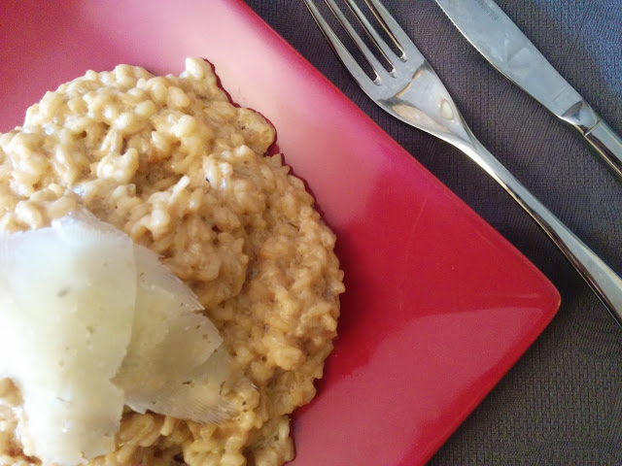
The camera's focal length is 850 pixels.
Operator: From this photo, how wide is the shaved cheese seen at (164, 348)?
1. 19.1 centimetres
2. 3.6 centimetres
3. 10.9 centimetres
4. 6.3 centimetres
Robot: 2. 3.6 centimetres
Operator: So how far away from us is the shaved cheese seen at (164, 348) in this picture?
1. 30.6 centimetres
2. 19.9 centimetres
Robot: 1. 30.6 centimetres
